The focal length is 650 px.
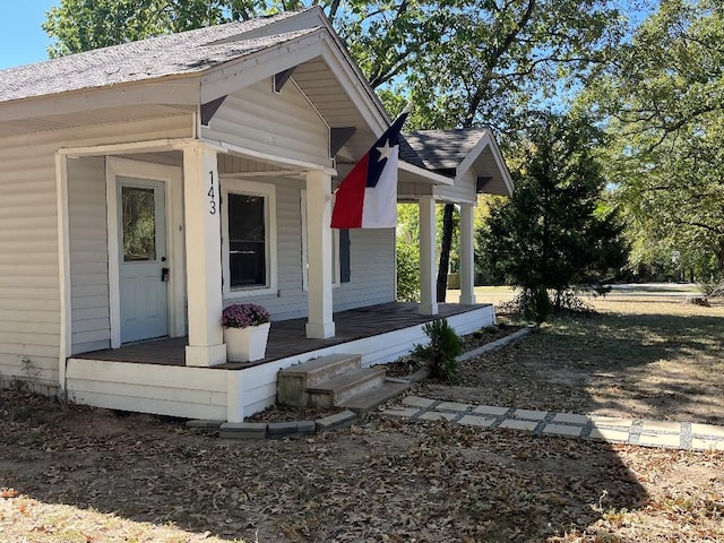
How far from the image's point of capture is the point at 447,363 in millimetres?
7793

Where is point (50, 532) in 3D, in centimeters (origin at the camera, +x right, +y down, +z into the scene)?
(-178, 149, 369)

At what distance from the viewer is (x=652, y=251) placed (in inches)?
1080

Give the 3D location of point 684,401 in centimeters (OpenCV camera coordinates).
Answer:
(341, 137, 681)

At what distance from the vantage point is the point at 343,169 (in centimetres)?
1038

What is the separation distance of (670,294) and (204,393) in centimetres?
2431

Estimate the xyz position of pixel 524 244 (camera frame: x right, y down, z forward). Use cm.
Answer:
(390, -64, 1551)

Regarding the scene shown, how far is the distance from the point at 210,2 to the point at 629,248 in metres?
12.9

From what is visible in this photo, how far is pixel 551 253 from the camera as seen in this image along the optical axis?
15.3 meters

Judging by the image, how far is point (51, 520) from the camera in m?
3.86

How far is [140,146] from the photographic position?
231 inches

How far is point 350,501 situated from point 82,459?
2259 millimetres

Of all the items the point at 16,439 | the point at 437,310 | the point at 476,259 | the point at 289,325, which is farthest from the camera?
the point at 476,259

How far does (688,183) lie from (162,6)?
17.7 m

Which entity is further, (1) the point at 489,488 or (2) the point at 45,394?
(2) the point at 45,394

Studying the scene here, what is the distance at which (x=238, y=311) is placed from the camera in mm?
6000

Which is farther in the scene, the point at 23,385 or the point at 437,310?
the point at 437,310

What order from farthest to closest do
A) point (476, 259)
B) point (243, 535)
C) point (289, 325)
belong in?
point (476, 259), point (289, 325), point (243, 535)

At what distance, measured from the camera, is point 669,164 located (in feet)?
72.2

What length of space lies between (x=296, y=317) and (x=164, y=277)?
3024 mm

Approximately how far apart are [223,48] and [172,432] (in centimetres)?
360

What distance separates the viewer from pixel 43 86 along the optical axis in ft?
19.5

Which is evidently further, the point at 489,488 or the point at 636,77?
the point at 636,77
